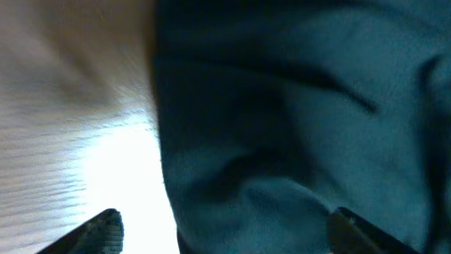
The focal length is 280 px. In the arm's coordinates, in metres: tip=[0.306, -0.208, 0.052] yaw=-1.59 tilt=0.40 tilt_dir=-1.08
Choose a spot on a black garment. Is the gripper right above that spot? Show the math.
Black garment: at (329, 74)
Going straight down, the gripper lands at: (190, 165)
Offset right in the picture ~ 0.077 m
Offset up in the picture ~ 0.043 m
Picture right, in the arm's axes = (cos(yaw), sin(yaw)) = (cos(-1.59), sin(-1.59)) = (-0.019, -1.000)
Picture up, in the arm's axes = (-sin(yaw), cos(yaw)) = (1.000, -0.019)
Move = offset right * picture right + offset up * picture up = 0.077 * (-0.019, -1.000) + 0.043 * (1.000, -0.019) = (0.042, -0.078) m
Target = tip + move = (0.306, -0.208) + (0.042, -0.078) = (0.348, -0.286) m
Length of the move = sqrt(0.042**2 + (-0.078)**2) = 0.089 m
Lined up (within 0.02 m)? 0.089 >= 0.02, so no
